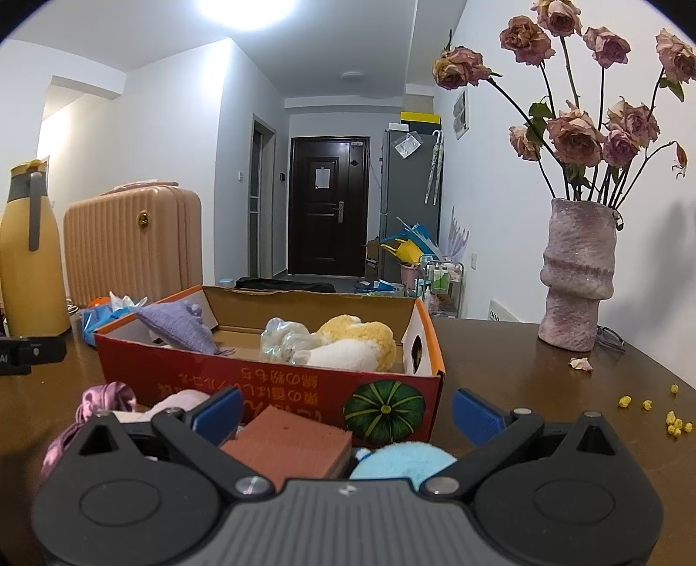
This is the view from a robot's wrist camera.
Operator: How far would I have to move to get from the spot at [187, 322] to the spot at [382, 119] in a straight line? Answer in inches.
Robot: 180.7 in
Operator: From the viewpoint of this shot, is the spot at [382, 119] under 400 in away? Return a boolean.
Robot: true
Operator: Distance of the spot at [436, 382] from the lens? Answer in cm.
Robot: 21.1 cm
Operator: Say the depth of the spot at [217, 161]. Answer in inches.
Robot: 94.7 in
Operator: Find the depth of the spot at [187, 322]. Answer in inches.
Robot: 11.8 in
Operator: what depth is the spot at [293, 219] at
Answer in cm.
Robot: 457.3 cm
